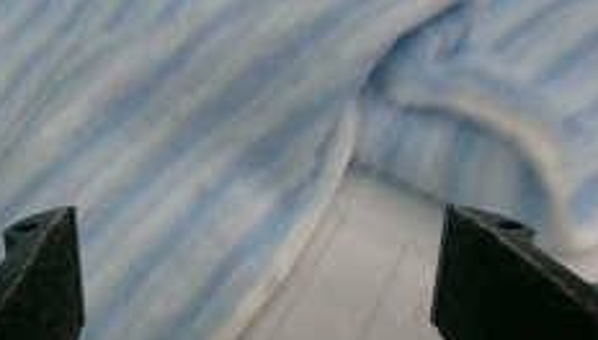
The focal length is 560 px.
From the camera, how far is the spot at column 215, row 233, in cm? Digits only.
16.3
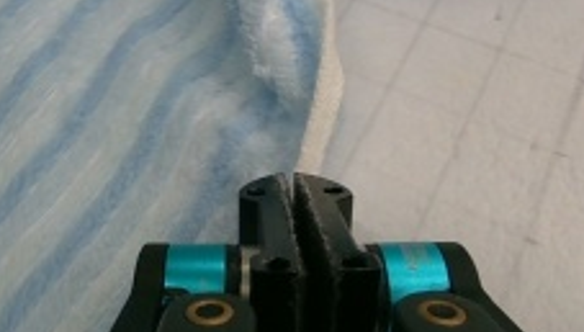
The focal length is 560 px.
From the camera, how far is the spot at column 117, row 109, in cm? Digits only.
13.1
